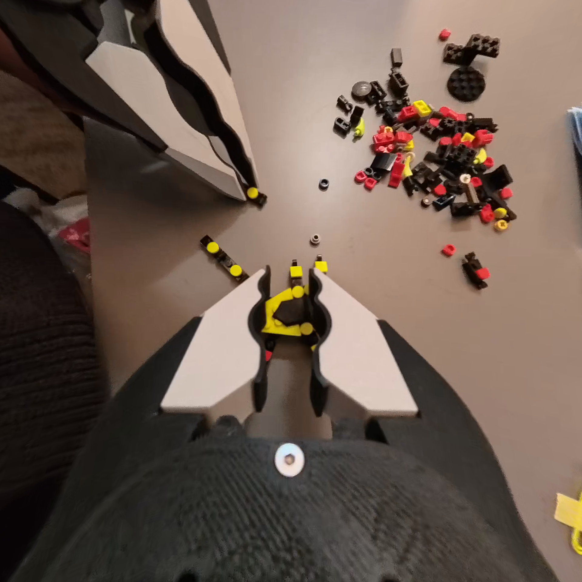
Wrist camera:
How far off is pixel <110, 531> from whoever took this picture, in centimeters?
4cm
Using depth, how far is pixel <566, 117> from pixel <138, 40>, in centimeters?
33cm
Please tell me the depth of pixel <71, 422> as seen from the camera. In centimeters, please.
12cm
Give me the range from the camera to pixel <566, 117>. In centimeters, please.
21cm
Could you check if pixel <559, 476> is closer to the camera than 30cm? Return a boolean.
True
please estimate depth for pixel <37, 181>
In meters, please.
0.94m
